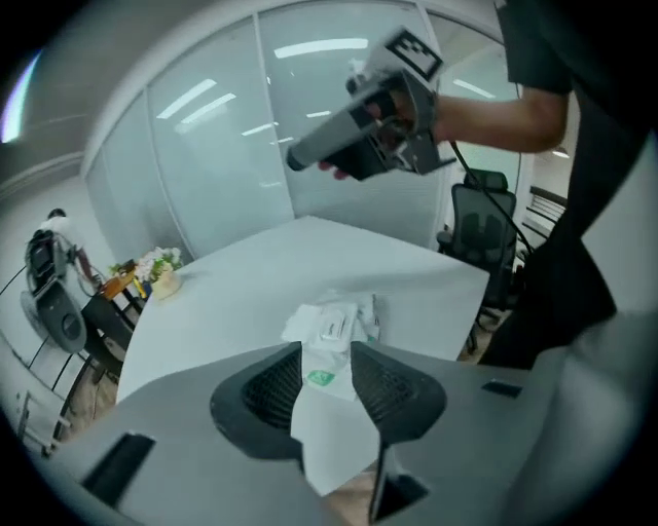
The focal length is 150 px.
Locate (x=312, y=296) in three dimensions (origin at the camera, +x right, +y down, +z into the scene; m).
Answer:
(-0.044, 0.081, 0.388)

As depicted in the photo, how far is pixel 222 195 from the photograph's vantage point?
101.8cm

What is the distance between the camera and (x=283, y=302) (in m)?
0.382

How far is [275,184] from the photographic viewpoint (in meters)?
0.983

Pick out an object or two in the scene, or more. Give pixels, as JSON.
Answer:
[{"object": "pack", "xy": [332, 327]}]

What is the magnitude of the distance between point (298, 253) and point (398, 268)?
354mm

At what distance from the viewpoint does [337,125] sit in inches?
4.17

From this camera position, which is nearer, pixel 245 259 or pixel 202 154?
pixel 245 259

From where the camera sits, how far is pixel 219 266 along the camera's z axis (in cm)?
61.4

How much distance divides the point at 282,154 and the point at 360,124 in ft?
3.368

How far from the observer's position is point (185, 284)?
0.539 meters

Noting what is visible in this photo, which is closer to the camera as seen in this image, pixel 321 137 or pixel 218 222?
pixel 321 137

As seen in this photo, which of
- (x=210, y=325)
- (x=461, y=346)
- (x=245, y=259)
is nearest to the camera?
(x=461, y=346)

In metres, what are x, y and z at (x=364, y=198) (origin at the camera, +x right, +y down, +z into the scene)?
(0.246, -0.461, 1.025)

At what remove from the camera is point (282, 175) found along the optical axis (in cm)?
94.6

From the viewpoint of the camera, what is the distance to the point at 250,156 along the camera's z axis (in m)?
0.870

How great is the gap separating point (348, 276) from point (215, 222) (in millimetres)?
1317

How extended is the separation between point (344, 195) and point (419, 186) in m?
0.540
